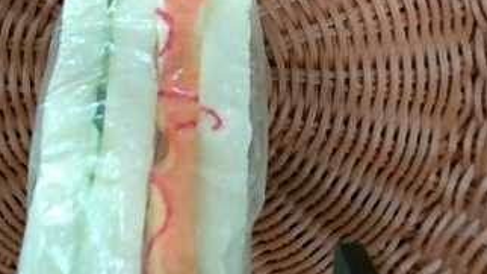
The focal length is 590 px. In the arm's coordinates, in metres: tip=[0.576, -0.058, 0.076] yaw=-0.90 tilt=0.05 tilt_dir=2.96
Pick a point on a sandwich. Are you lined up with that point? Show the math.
Sandwich: pixel (147, 177)
Spot straight below the gripper: (166, 251)
Offset right in the image: about 0.000 m
Offset up in the image: about 0.035 m
Image right, in the arm's axes = (cos(yaw), sin(yaw)) = (cos(-0.90), sin(-0.90)) = (0.622, -0.783)
Image up, in the arm's axes = (-sin(yaw), cos(yaw)) = (0.783, 0.622)
Move = offset right * image right + offset up * image up = 0.000 * (0.622, -0.783) + 0.035 * (0.783, 0.622) = (0.027, 0.022) m
New position = tip + move = (0.576, -0.058) + (0.027, 0.022) = (0.603, -0.036) m
Length of the move = sqrt(0.027^2 + 0.022^2) = 0.035 m
Lined up (within 0.02 m)? 0.035 >= 0.02, so no
